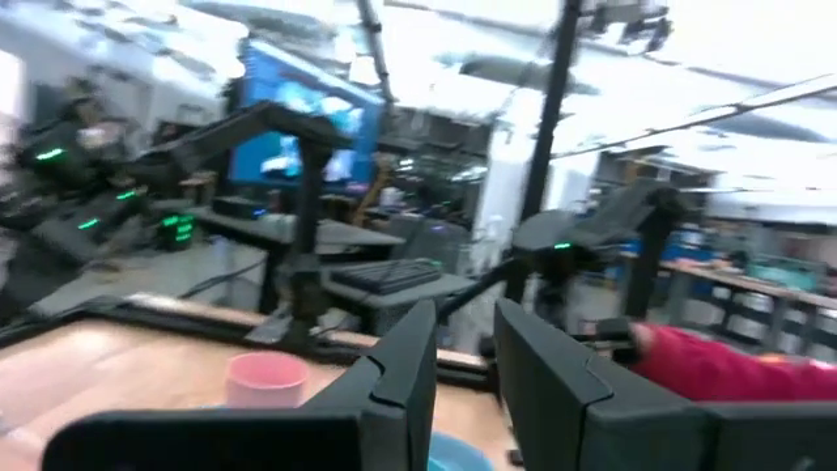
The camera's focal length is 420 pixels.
Distance from the claw tips to the matte pink cup @ 266,373 is estimated at 0.414 meters.
